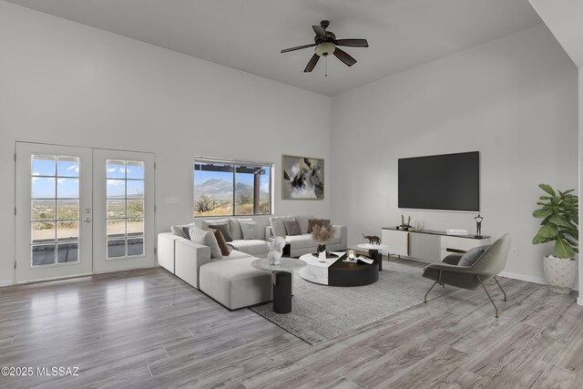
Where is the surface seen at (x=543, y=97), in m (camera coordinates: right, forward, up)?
(3.91, 4.88, 1.50)

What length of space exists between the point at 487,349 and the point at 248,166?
5.58m

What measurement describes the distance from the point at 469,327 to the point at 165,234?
185 inches

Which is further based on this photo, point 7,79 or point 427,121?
point 427,121

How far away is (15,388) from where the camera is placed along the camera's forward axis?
7.12 ft

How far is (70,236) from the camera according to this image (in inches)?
196

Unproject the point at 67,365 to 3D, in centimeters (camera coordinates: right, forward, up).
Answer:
(-175, 246, -134)

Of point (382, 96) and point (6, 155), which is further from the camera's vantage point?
point (382, 96)

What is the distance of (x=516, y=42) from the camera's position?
516 cm

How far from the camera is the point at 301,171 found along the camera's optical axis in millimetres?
8016

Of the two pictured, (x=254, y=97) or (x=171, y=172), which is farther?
(x=254, y=97)

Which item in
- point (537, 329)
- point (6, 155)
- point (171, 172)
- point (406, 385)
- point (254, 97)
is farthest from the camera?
point (254, 97)

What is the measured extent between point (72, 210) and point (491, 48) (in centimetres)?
753

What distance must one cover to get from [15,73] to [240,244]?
4237 millimetres

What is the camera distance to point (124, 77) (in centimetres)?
549

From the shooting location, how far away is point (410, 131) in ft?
22.1

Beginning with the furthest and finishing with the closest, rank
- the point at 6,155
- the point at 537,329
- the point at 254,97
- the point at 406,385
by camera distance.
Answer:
the point at 254,97
the point at 6,155
the point at 537,329
the point at 406,385

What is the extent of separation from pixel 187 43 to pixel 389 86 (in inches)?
172

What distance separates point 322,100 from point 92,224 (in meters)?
6.06

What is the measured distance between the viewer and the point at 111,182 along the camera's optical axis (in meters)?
5.38

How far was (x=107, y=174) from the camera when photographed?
5.35 m

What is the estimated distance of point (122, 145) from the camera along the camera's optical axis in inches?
215

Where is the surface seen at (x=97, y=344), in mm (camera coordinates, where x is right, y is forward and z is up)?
(-1723, 2787, -1331)
